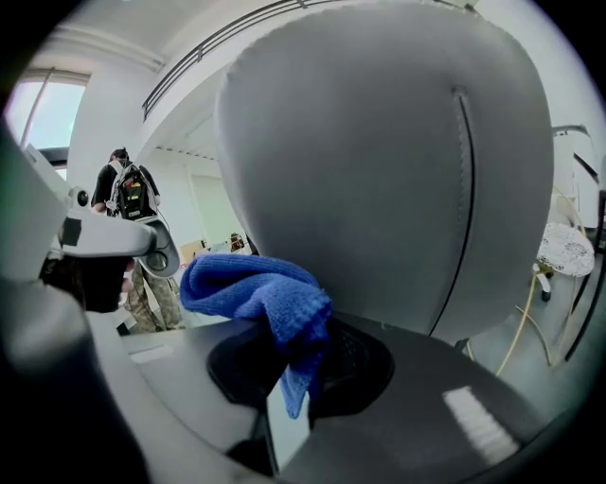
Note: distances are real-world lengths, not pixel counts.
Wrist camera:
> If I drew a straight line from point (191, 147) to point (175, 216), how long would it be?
1.44 m
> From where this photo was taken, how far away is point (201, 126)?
1.69 m
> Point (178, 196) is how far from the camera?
2.21 m
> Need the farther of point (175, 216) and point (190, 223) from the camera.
point (190, 223)
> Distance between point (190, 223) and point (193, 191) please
0.76 m
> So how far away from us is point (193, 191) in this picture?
2.58 m
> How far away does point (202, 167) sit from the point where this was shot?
2.77 m
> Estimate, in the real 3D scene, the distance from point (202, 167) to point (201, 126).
1.31 m
